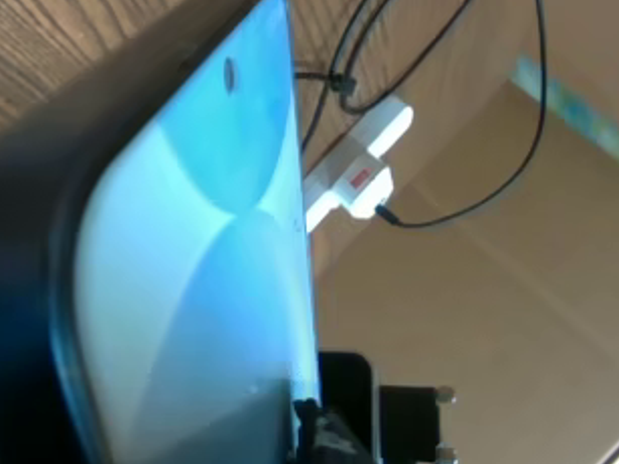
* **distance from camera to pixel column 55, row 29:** 230 millimeters
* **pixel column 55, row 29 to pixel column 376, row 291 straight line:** 777 millimeters
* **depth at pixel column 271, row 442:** 102 millimeters
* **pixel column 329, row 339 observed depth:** 960 millimeters
